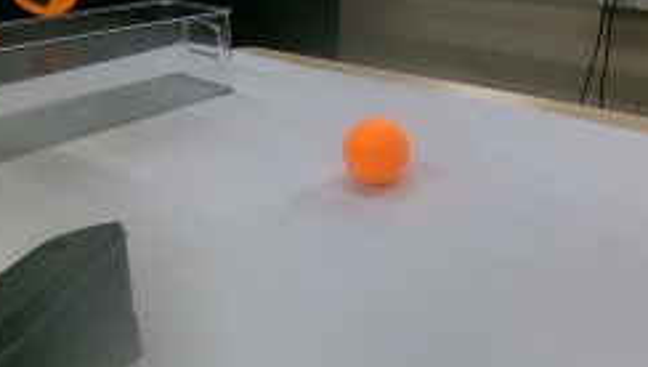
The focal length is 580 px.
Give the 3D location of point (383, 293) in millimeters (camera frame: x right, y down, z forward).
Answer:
(26, 48, 251)

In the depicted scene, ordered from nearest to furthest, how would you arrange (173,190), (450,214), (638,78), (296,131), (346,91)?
1. (450,214)
2. (173,190)
3. (296,131)
4. (346,91)
5. (638,78)

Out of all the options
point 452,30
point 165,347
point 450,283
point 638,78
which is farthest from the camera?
point 452,30

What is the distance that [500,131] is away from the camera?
0.42 meters

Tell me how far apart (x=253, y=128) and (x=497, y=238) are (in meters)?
0.23

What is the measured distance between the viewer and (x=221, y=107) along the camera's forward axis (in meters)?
0.50

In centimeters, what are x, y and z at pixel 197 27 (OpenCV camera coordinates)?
(-10.3, -12.8, 48.6)

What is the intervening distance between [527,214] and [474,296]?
0.09m

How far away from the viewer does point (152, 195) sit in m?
0.35

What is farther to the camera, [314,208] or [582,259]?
[314,208]

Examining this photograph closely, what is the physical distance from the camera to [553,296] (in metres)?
0.24

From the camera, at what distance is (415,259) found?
274 mm

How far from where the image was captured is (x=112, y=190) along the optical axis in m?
0.36

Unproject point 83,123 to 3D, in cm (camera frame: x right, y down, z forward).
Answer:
(-17.8, -4.4, 43.8)

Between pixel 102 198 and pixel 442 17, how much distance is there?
5.012 feet

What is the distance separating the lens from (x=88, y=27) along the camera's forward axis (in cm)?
50.9

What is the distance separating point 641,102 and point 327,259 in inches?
56.12

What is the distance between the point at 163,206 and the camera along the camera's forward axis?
335 mm

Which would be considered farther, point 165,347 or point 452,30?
point 452,30

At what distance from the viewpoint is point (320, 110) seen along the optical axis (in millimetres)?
481

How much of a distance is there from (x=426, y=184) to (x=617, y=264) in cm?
12.0

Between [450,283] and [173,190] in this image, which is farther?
[173,190]

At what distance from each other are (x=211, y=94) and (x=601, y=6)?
1.22 m
